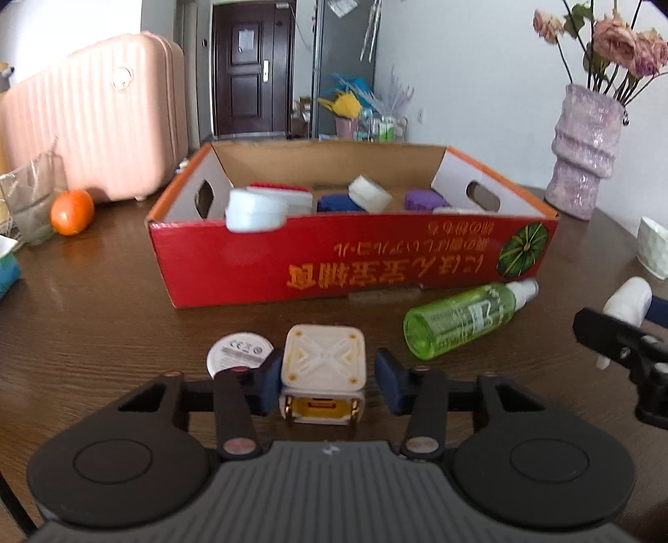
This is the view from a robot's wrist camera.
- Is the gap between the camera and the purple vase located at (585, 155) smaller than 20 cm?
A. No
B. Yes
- A
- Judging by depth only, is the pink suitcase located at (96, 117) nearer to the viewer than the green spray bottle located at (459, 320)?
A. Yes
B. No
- B
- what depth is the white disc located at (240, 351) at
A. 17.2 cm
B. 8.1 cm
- A
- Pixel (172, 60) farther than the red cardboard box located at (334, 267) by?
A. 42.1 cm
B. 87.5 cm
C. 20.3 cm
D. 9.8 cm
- D
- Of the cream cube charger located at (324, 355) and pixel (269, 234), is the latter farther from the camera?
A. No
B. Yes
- B
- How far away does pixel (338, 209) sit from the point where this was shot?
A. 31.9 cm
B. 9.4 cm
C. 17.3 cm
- A
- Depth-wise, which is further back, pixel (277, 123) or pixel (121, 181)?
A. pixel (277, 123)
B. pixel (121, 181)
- A
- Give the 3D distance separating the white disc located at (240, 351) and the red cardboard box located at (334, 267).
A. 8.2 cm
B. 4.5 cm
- A
